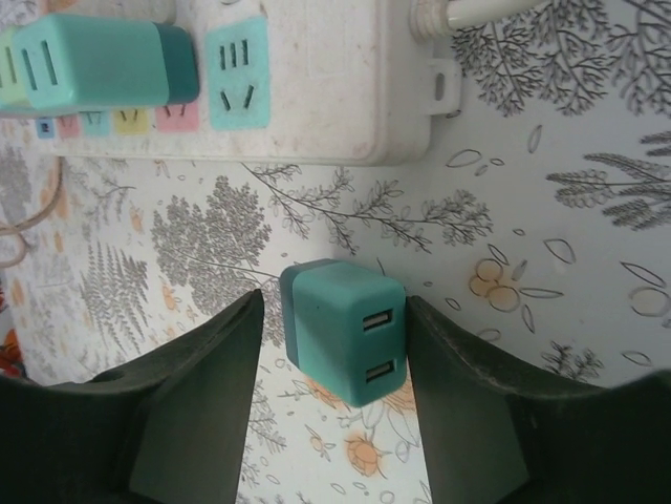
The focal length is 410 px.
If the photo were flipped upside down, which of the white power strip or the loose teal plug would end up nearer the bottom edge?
The white power strip

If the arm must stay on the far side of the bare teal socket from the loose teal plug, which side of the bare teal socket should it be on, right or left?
Left

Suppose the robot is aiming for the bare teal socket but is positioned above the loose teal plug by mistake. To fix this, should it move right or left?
Left

